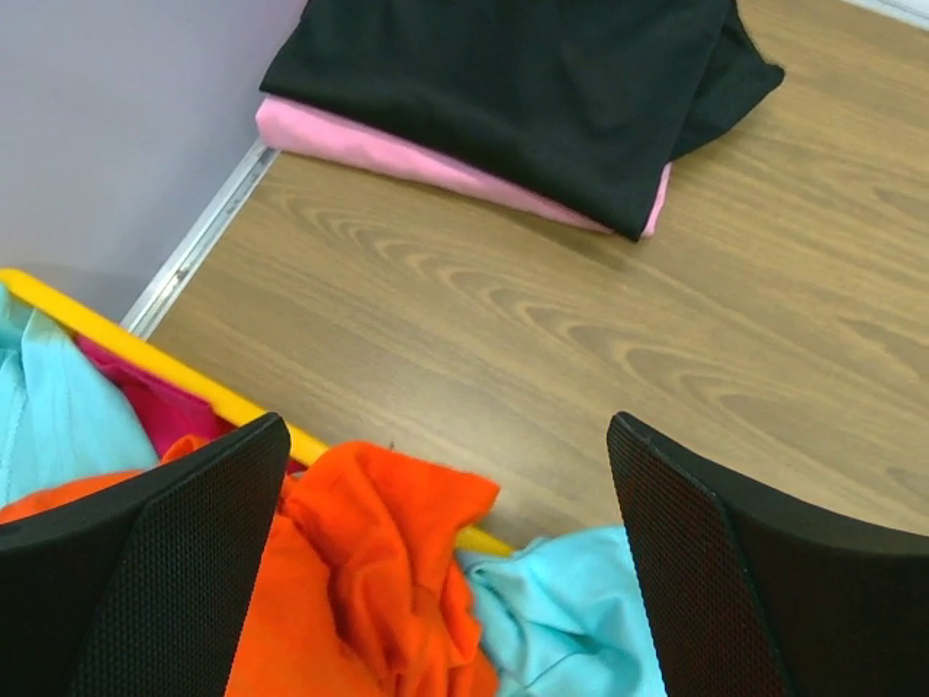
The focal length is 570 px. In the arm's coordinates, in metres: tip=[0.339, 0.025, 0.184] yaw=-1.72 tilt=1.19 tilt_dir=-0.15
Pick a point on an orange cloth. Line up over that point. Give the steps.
Orange cloth: pixel (359, 610)
Spot straight below the gripper: (452, 465)
Gap right in the picture ≈ -0.032 m
Gap up in the picture ≈ -0.052 m
Picture right, in the arm's axes = (cos(yaw), sin(yaw)) = (cos(-1.72), sin(-1.72)) = (-0.149, -0.989)
Picture up, in the arm's axes = (-sin(yaw), cos(yaw)) = (0.989, -0.149)
Move = gap right * picture right + gap up * picture up = -0.032 * (-0.149, -0.989) + (-0.052) * (0.989, -0.149) = (-0.047, 0.039) m
New position = tip + move = (0.339, 0.025) + (-0.047, 0.039) = (0.292, 0.064) m
Length of the move = sqrt((-0.047)^2 + 0.039^2) = 0.061 m
Already lined up (within 0.02 m)? 0.061 >= 0.02, so no
